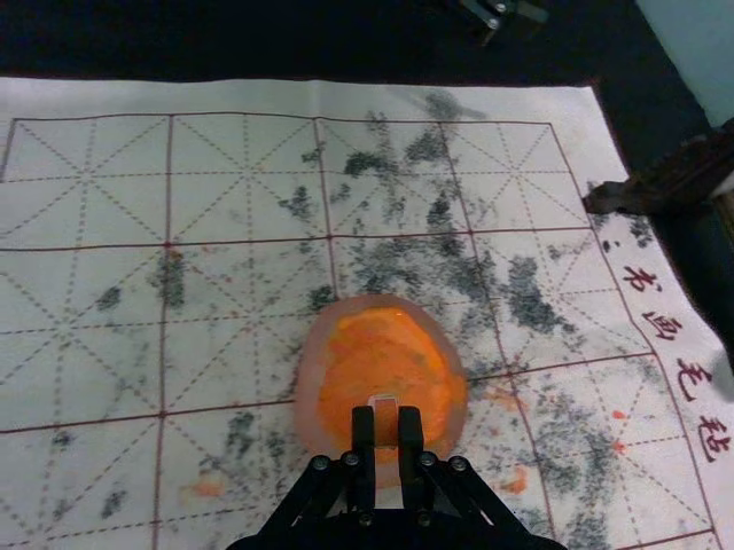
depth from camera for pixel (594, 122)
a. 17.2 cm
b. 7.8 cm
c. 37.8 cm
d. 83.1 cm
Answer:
c.
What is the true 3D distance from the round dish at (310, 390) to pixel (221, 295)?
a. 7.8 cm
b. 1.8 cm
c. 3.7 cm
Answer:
a.
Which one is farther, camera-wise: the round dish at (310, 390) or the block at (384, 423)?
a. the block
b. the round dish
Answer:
b.
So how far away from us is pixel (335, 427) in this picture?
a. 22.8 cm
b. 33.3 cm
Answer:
a.
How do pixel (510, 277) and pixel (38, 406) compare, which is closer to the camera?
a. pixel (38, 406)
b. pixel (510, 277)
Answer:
a.
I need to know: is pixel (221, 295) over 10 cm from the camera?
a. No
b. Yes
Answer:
b.
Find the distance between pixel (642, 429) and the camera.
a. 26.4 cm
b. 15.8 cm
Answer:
a.
